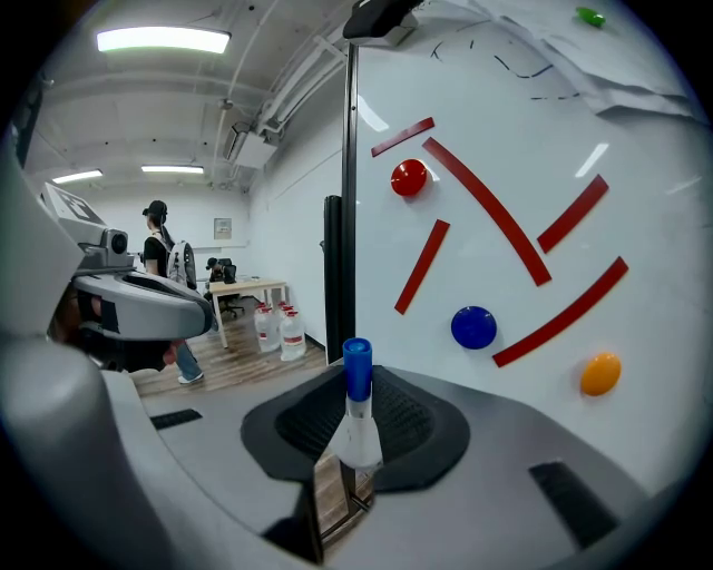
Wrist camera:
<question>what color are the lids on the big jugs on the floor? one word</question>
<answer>Red</answer>
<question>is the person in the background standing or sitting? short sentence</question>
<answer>The person is standing.</answer>
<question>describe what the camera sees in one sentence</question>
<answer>A gripper holds a blue-capped marker in front of a whiteboard with red strips and round magnets, with a person wearing a backpack and some large jugs in the room behind.</answer>
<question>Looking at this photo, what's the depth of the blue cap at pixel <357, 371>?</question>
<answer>Close to 0.10 metres.</answer>
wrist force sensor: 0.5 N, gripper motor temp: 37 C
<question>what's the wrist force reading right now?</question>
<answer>0.5 N</answer>
